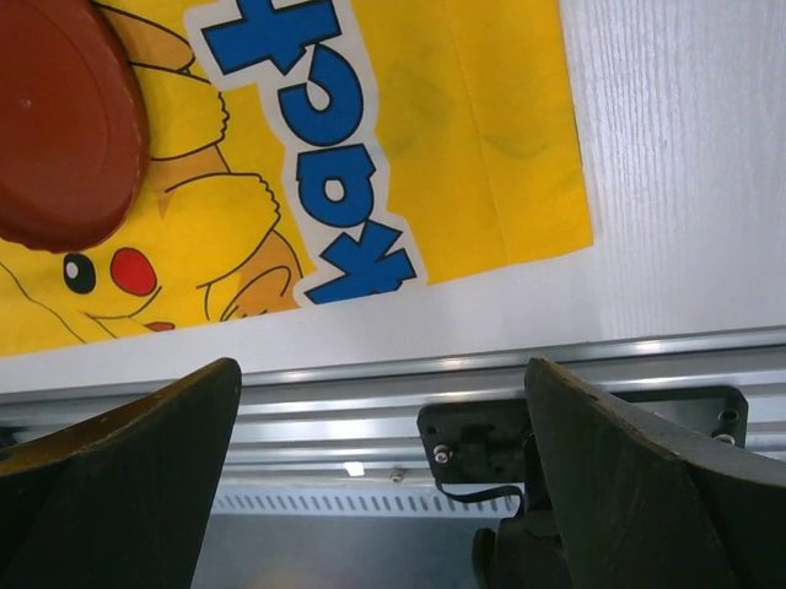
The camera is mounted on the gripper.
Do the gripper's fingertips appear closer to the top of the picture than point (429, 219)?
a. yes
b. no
b.
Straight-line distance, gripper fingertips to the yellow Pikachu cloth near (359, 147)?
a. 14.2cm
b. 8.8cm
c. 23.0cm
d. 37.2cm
a.
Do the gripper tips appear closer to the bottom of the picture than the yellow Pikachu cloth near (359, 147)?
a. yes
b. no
a.
